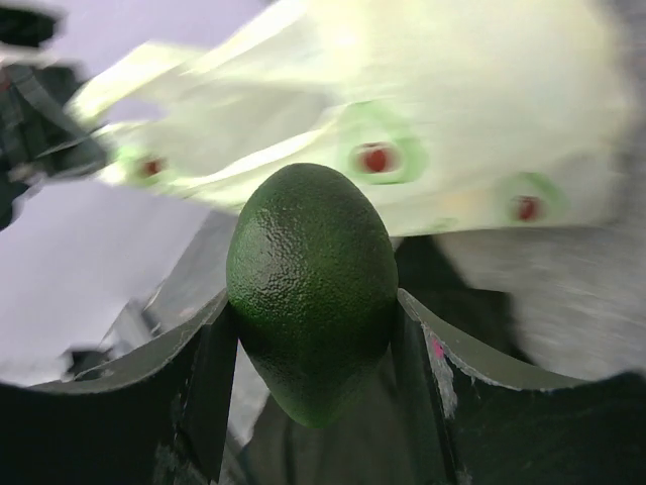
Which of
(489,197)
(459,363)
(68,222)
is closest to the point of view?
(459,363)

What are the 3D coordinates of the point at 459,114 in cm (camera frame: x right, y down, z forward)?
(7.4, -6.9, 21.0)

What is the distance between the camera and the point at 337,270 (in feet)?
0.374

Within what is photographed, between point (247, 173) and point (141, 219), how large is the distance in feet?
2.099

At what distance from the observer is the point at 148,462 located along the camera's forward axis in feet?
0.221

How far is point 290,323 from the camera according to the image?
0.114m

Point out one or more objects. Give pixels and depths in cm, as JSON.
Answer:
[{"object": "bag", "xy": [424, 111], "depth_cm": 20.7}]

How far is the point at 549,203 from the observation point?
312 mm

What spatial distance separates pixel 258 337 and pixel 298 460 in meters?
0.299

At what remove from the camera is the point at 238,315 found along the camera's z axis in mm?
127

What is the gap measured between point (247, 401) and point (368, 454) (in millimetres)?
217

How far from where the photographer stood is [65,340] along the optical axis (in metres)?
0.796

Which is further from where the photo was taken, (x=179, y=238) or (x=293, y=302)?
(x=179, y=238)

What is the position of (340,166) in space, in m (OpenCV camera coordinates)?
(0.012, -0.047, 0.241)

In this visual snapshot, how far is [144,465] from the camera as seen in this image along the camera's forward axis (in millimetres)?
67

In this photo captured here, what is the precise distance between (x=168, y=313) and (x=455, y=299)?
54.9 cm

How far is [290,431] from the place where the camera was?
38.2 centimetres

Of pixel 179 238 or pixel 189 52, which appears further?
pixel 179 238
